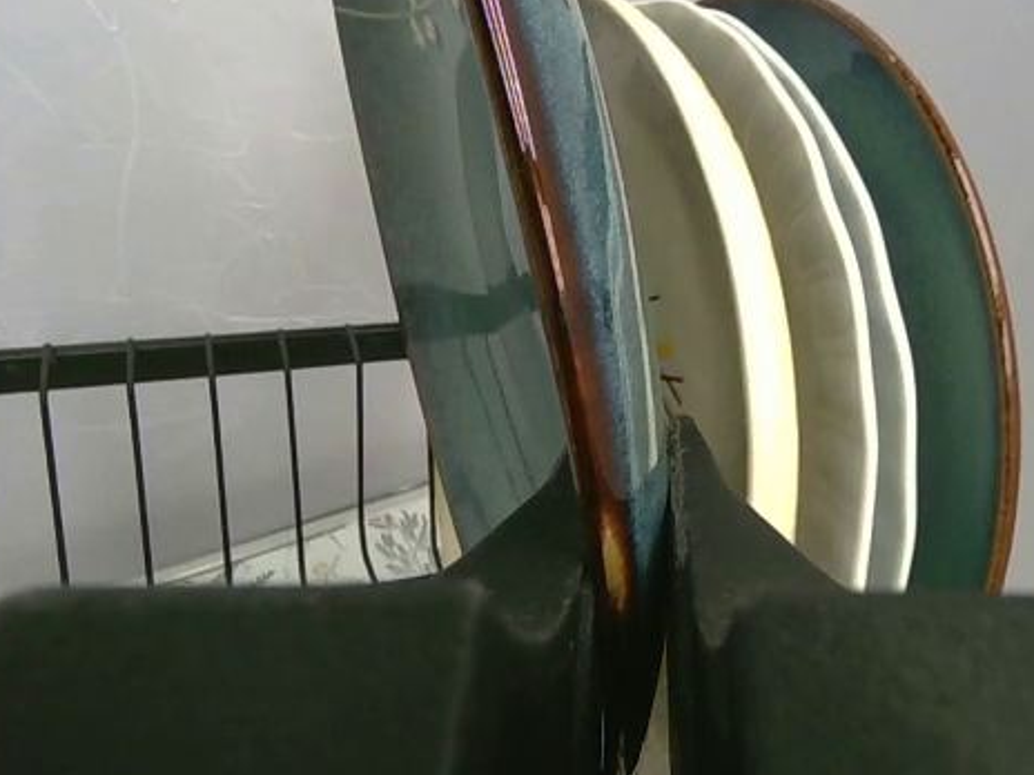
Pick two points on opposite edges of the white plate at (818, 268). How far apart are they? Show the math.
Real size ~ 11.2 cm
Edges: (715, 21), (868, 545)
Size in pixels = sqrt((868 - 715)**2 + (545 - 21)**2) = 546 px
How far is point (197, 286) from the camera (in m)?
0.439
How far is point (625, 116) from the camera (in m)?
0.177
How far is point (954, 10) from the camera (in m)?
0.503
